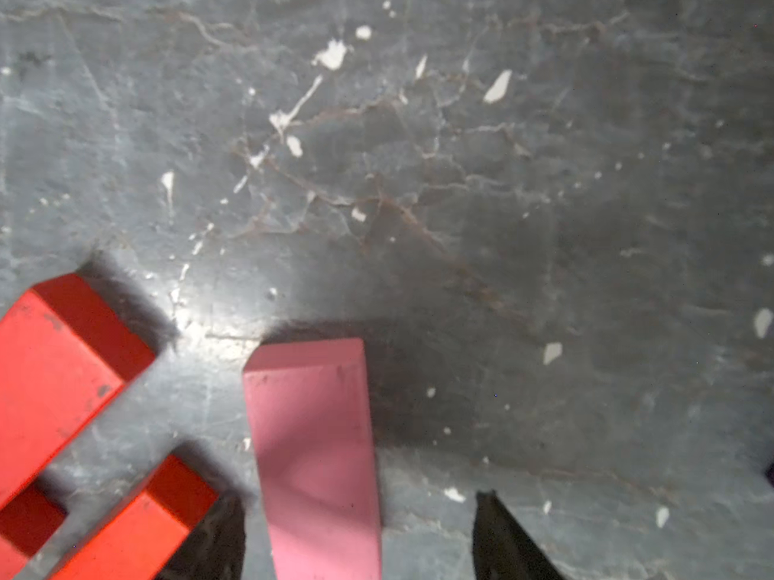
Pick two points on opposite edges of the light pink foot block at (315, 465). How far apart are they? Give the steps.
Physical size ~ 2.9 cm
Edge pixels: (258, 471), (373, 460)
Size in the image = sqrt((373 - 258)**2 + (471 - 460)**2) = 116 px
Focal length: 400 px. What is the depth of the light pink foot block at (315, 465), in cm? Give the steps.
Depth = focal length * physical size / size in the image = 400 * 2.9 / 116 = 10.0 cm
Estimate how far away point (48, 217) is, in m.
0.102
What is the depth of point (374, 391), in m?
0.108
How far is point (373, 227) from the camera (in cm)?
9.7
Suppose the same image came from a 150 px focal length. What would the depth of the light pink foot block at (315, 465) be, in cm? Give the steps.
Depth = focal length * physical size / size in the image = 150 * 2.9 / 116 = 3.8 cm
